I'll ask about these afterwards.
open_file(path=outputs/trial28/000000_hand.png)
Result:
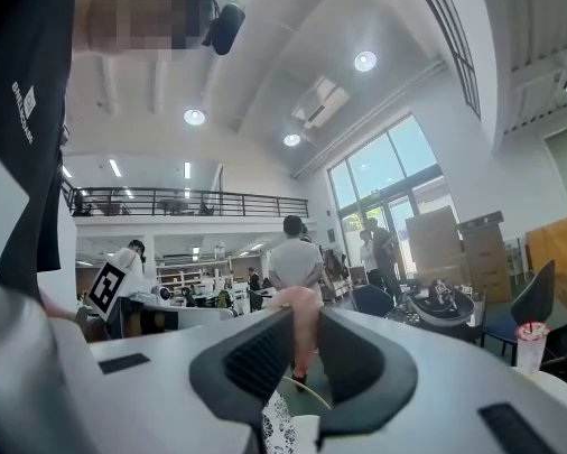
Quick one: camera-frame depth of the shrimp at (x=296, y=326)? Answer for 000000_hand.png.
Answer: Somewhere near 0.10 m.
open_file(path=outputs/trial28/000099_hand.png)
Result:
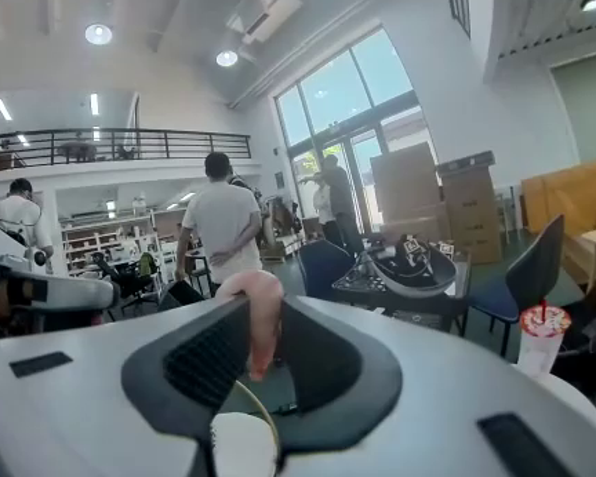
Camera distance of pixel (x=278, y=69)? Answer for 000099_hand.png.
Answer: Pixel (x=278, y=69) sits about 4.02 m away.
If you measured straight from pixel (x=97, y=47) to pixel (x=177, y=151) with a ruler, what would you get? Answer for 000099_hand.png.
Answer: Approximately 3.36 m.
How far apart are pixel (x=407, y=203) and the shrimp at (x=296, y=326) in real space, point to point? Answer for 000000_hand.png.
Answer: Roughly 4.76 m in a straight line.
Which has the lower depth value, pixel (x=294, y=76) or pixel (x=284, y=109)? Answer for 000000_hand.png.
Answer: The nearer one is pixel (x=294, y=76).
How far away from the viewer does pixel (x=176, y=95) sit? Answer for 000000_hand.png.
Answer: Its depth is about 3.77 m.
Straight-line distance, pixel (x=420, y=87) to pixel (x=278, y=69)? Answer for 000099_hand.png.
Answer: 3.33 m or so.
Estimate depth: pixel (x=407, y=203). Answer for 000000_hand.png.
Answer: Its depth is about 3.60 m.
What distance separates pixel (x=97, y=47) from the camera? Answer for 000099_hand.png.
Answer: 2.06 m or so.
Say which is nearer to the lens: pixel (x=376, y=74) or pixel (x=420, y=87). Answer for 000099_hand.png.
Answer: Pixel (x=420, y=87) is closer.
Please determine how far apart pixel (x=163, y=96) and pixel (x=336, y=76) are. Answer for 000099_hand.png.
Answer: 4.33 m or so.
